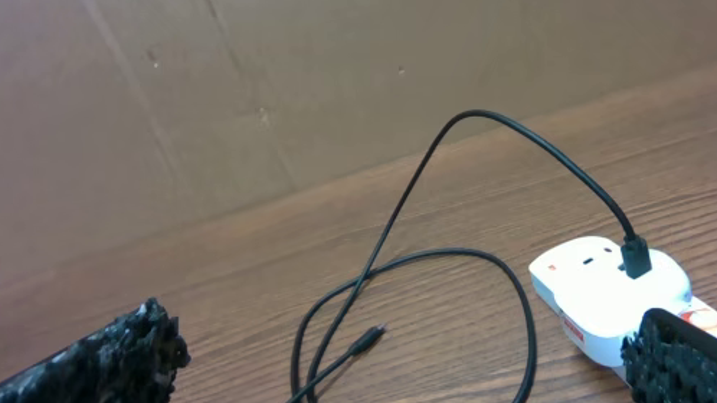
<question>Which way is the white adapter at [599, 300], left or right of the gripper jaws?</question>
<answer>Right.</answer>
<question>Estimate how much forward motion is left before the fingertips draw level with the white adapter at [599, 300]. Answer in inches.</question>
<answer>5.3 in.</answer>
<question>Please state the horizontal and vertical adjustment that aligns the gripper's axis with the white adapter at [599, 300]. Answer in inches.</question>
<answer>Right 4.1 in; down 4.3 in.</answer>
